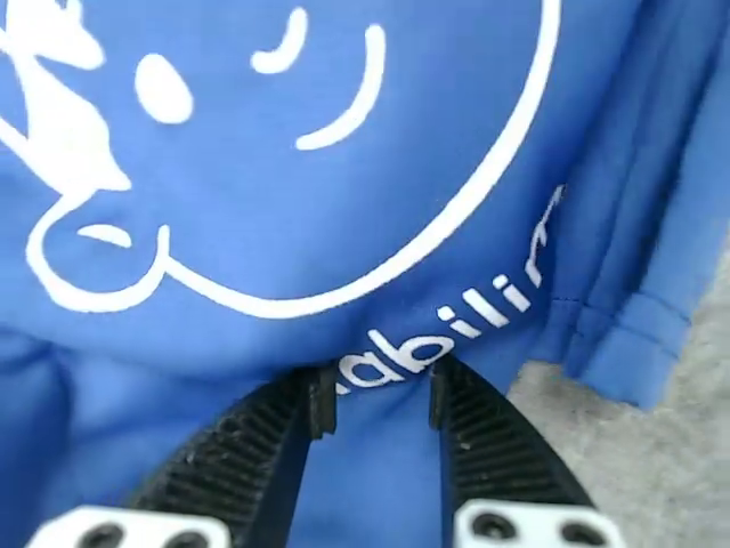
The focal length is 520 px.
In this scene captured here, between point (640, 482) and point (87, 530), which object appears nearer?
point (87, 530)

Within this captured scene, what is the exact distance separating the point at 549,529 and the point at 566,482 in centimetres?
1.4

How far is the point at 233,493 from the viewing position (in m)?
0.082

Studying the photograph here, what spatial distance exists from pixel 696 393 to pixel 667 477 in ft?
0.088

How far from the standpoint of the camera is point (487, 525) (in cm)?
7.4

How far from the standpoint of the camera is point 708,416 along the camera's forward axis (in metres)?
0.147

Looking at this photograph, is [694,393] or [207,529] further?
[694,393]

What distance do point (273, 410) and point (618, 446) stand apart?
0.346ft

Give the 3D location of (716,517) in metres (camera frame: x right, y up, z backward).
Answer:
(0.109, -0.074, -0.153)

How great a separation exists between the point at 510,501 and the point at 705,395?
9.8 cm

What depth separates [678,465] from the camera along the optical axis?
0.492 feet

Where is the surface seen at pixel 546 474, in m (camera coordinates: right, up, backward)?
(0.032, -0.034, -0.086)

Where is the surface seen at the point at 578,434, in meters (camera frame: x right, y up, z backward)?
(0.064, -0.047, -0.148)

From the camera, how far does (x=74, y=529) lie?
7.2cm

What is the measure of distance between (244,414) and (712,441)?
134 millimetres

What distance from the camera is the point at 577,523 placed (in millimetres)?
73

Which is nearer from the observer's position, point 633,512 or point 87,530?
point 87,530

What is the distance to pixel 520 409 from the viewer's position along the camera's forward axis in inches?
5.80

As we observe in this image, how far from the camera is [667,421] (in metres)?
0.147

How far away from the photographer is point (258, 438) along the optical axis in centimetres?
9.4

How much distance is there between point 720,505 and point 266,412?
0.142 metres
